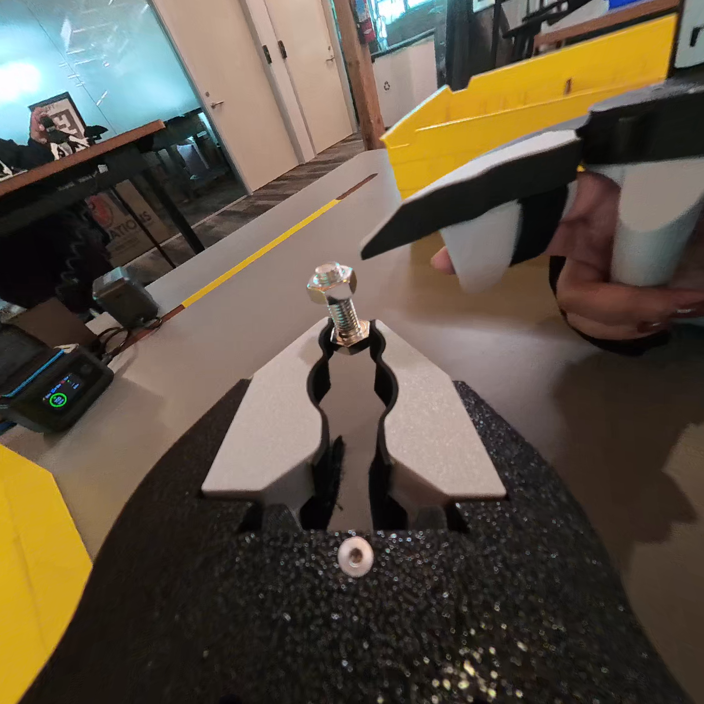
**Question:** Is the yellow bin near (495, 125) nearer to the camera than point (663, 243), or the other way round? Tell me briefly.
**Answer:** Should be point (663, 243).

**Question:** Is the silver bolt near (335, 291) nearer to the camera than the lit screen near (53, 392), or the other way round? Tell me briefly.
**Answer:** Should be the silver bolt.

**Question:** Is point (618, 384) nearer to the camera than point (398, 47), or the other way round? Tell me briefly.
**Answer:** Should be point (618, 384).

